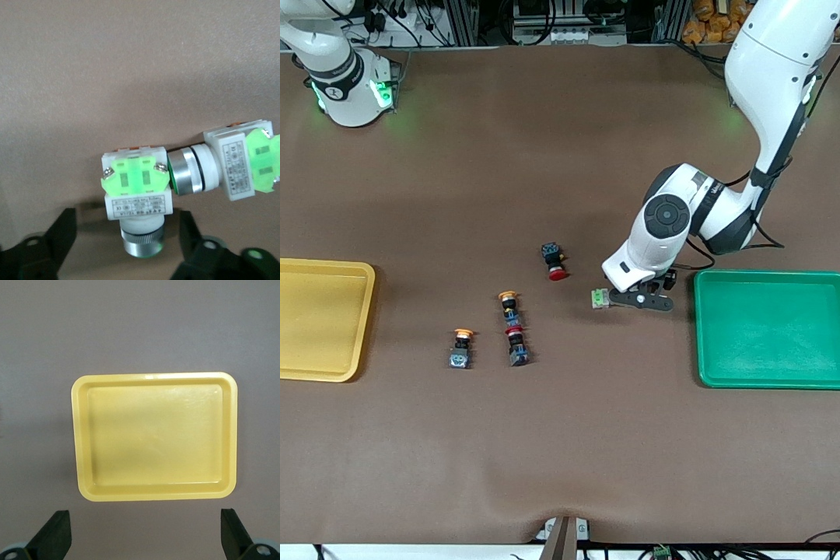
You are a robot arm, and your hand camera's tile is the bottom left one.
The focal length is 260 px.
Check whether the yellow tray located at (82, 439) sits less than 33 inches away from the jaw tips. Yes
